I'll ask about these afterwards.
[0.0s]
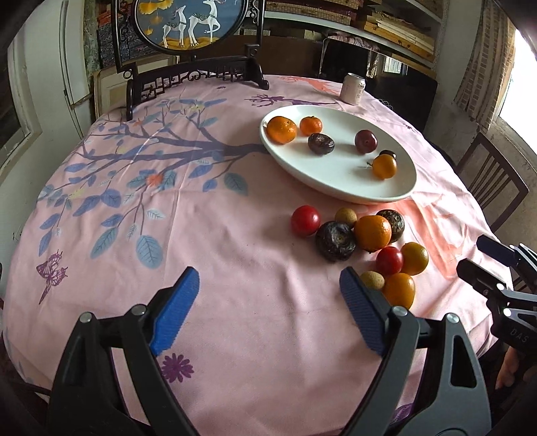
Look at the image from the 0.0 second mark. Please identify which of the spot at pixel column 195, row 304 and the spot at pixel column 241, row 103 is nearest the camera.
the spot at pixel column 195, row 304
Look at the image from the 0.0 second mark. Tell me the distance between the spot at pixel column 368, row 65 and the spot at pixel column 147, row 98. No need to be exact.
2663 millimeters
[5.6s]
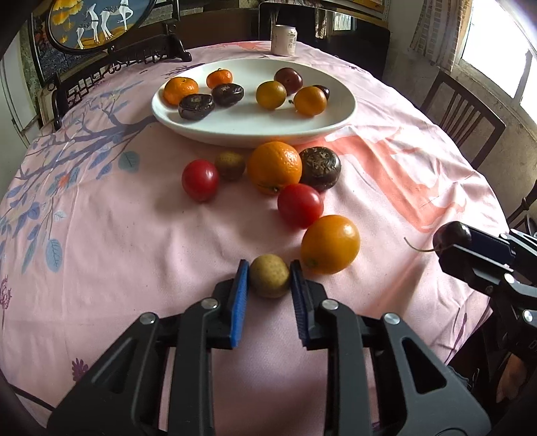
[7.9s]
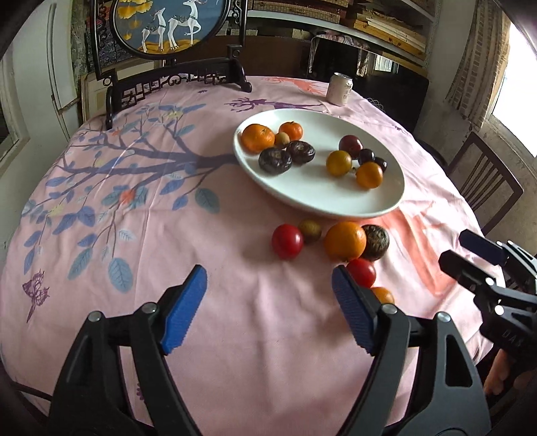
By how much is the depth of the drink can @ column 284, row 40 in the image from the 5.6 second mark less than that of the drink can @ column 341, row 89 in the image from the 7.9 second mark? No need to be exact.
73 millimeters
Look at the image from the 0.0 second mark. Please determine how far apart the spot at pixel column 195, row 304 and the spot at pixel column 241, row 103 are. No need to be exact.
395 millimeters
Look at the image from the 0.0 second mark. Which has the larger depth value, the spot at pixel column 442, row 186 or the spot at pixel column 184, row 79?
the spot at pixel column 184, row 79
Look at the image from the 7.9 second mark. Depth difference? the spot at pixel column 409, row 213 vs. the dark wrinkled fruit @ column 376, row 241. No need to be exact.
60 millimeters
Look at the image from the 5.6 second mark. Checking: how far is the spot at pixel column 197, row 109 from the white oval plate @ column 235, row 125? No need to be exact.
47 millimeters
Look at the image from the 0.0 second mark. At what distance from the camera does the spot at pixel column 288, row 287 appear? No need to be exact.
171 millimeters
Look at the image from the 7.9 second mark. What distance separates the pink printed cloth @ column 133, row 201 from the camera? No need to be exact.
216 millimeters
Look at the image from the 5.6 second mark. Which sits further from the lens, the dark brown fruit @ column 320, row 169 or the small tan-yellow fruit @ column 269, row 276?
the dark brown fruit
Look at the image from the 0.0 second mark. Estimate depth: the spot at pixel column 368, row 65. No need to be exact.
1883 millimeters
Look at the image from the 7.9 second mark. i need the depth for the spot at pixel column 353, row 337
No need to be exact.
148 millimeters
